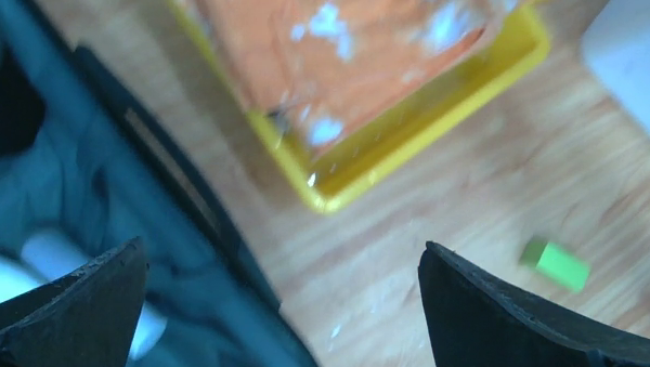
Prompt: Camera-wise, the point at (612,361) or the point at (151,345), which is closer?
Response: point at (612,361)

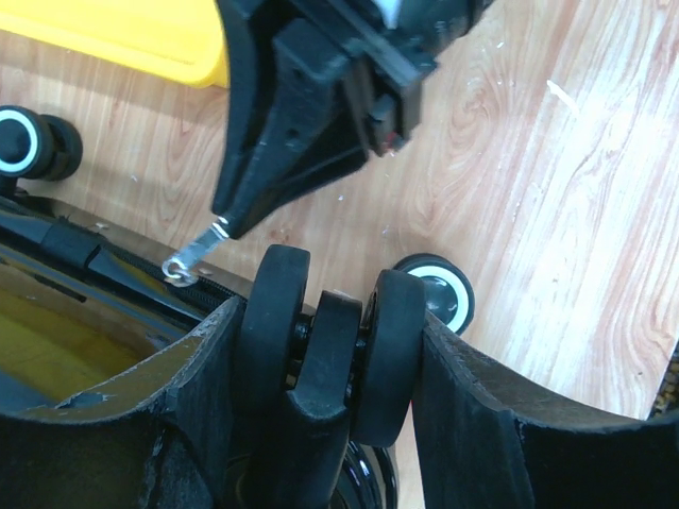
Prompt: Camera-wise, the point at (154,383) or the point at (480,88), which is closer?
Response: point at (154,383)

